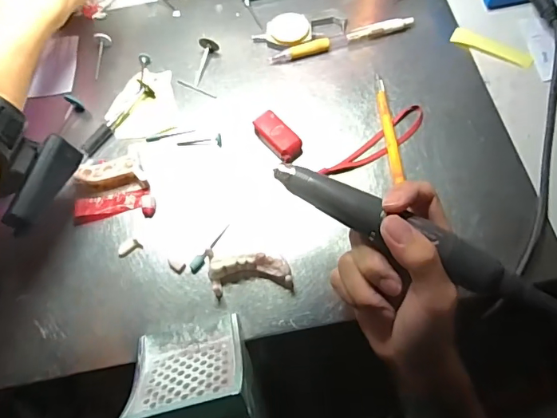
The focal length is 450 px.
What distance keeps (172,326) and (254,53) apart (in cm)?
26.2

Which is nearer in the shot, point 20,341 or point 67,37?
point 20,341

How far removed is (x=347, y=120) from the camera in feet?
1.30

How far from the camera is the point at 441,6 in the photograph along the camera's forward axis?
1.471 ft

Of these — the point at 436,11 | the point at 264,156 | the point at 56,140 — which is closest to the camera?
the point at 56,140

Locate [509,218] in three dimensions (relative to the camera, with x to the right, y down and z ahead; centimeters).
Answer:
(18.1, 0.8, 35.3)

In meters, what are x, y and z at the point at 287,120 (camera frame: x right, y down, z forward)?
(0.008, -0.078, 0.400)

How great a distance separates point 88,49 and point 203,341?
1.033ft

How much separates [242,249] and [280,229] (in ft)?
0.12

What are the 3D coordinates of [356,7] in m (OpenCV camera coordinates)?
(0.078, -0.202, 0.451)

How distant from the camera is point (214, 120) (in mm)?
403

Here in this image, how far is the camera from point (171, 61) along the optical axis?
43.4 centimetres

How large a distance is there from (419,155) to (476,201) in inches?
2.34

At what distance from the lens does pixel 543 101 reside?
395 mm

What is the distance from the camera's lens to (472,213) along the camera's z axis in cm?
35.9

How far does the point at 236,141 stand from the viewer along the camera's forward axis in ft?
1.29

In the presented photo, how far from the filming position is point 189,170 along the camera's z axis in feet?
1.26

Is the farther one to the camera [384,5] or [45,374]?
[384,5]

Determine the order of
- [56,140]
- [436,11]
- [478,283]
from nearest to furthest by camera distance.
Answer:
[478,283] < [56,140] < [436,11]

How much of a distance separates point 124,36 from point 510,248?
1.327 ft

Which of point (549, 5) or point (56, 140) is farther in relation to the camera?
point (549, 5)

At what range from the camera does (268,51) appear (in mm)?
431

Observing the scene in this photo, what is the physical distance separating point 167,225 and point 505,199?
0.895 feet
